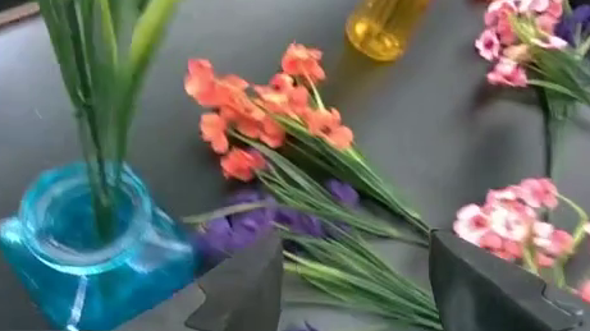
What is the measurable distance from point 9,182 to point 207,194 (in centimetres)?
13.0

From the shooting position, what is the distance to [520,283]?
7.1 centimetres

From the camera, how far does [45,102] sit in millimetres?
323

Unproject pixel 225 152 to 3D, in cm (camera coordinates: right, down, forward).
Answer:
(-5.5, -1.0, 33.9)

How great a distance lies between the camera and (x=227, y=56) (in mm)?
391

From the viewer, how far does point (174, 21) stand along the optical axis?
1.298ft

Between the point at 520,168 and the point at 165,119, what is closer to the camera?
the point at 165,119

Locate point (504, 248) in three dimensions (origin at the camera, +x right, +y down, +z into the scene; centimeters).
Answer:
(16.9, 6.7, 32.2)

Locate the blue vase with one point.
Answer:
[92,248]

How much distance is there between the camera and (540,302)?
0.064 metres

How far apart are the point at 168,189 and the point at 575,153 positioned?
441mm

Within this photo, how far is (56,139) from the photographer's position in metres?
0.310

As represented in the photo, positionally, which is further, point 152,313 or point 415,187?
point 415,187

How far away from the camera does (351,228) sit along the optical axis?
1.080 ft

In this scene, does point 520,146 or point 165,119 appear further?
point 520,146

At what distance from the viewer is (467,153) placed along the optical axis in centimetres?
41.1

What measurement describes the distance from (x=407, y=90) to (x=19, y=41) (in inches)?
13.76

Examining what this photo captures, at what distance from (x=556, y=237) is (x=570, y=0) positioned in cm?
41.0
